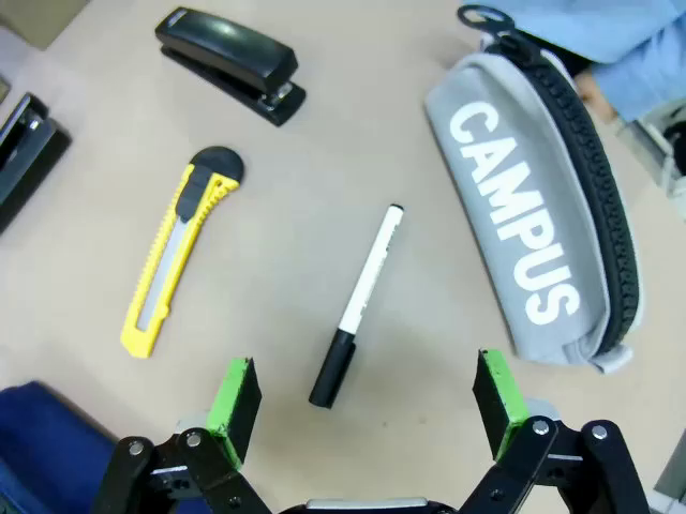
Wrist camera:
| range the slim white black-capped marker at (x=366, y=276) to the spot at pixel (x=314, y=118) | 0.114 metres. |
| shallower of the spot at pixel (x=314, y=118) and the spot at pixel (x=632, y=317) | The spot at pixel (x=632, y=317). |
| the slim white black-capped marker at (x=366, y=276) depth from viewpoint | 0.248 metres. |
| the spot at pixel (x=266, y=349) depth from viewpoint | 0.240 metres. |
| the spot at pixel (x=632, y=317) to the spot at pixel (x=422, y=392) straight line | 0.146 metres. |
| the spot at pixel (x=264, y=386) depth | 0.238 metres. |
